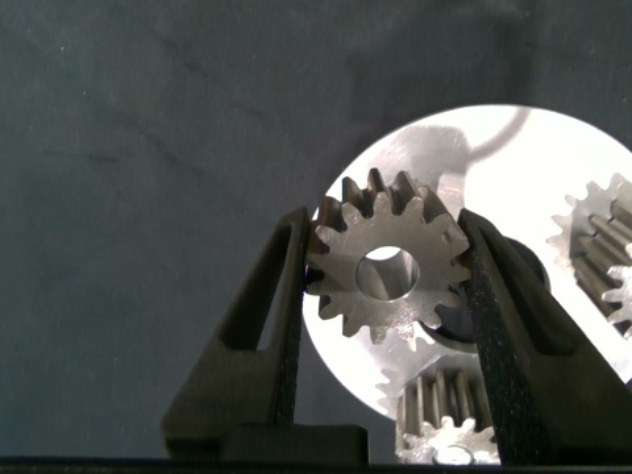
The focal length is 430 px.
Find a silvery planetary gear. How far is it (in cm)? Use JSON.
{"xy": [386, 294], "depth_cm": 11.5}
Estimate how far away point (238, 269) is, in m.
0.17
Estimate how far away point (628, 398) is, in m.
0.07
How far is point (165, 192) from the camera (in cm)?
16.5
